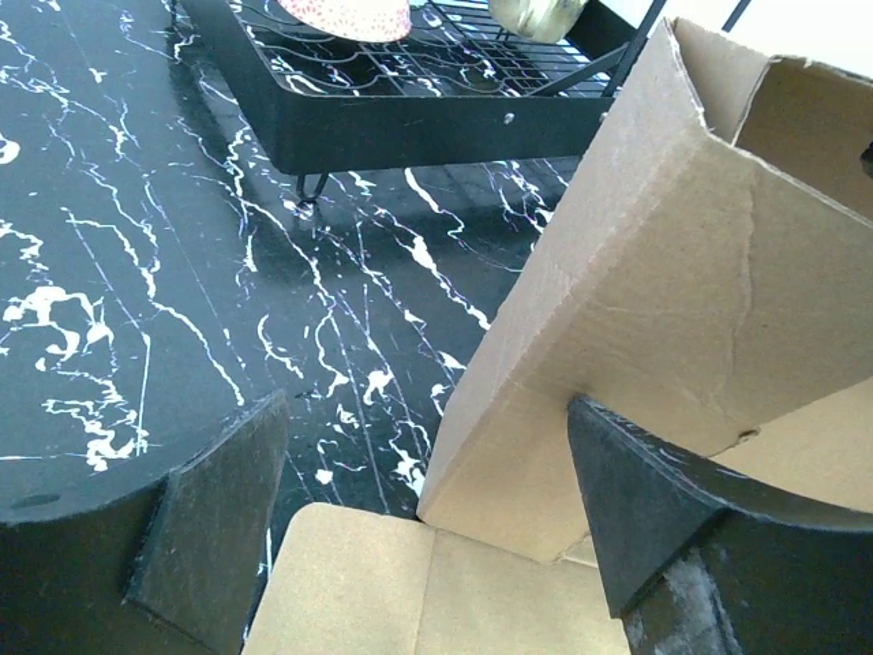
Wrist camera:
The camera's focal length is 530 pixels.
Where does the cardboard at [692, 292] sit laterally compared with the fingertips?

0.056 m right

